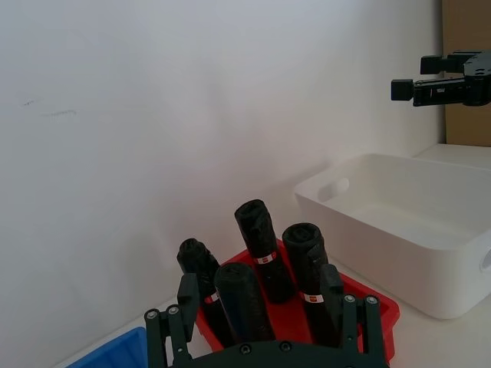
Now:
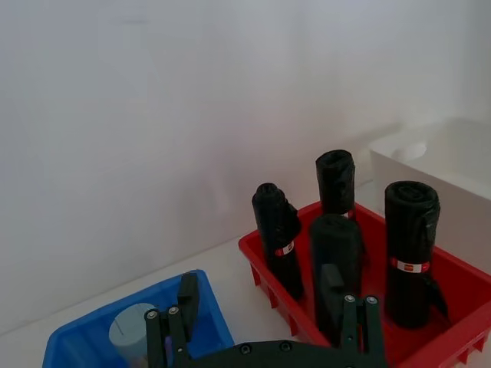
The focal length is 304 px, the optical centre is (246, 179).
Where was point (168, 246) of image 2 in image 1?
[120, 307]
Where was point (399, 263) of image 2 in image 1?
[305, 296]
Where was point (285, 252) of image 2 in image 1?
[213, 299]
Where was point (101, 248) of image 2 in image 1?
[50, 320]
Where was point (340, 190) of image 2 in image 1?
[258, 236]
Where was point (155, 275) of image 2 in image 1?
[108, 338]
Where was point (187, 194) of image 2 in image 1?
[133, 254]
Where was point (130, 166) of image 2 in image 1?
[73, 236]
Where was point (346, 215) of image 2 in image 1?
[269, 256]
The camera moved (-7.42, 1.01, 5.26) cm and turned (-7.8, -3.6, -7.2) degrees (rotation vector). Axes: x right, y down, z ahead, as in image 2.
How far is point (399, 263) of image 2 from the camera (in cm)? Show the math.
In image 1: (305, 296)
Lens distortion: small
Without the rotation = (305, 296) rotated by (7.8, 3.6, 7.2) degrees = (310, 259)
Parallax in x = 310 - 399 = -89 px
Pixels from centre = 310 - 246 = 64 px
Depth = (focal length * move right - pixels from centre * move ahead) / parallax = (304 * (-7.42) - 64 * 5.26) / (-89) = (-2255.68 - 336.64) / (-89) = -2592.32 / (-89) = 29.1 cm
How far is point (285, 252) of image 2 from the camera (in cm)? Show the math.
In image 1: (213, 299)
Lens distortion: small
Without the rotation = (213, 299) rotated by (7.8, 3.6, 7.2) degrees = (222, 249)
Parallax in x = 222 - 285 = -63 px
Pixels from centre = 222 - 246 = -24 px
Depth = (focal length * move right - pixels from centre * move ahead) / parallax = (304 * (-7.42) - (-24) * 5.26) / (-63) = (-2255.68 - (-126.24)) / (-63) = -2129.44 / (-63) = 33.8 cm
